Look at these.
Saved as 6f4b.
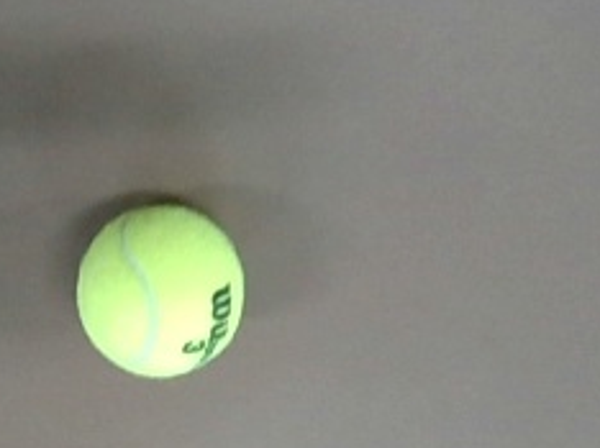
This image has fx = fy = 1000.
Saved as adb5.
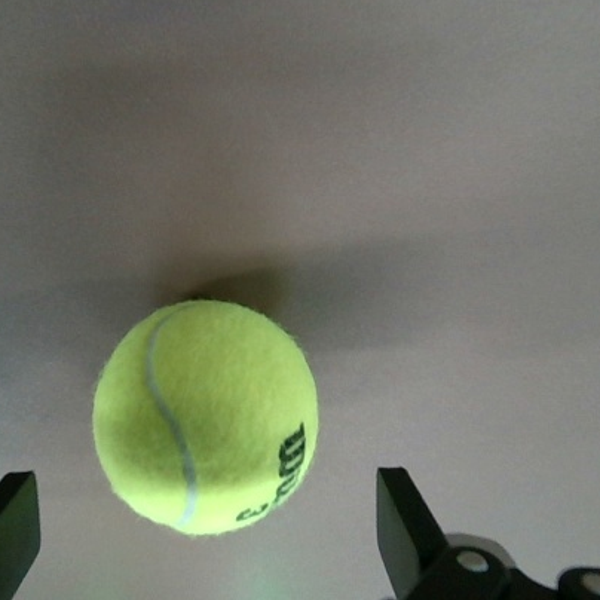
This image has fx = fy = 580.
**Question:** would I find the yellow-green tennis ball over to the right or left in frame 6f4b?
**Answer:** left

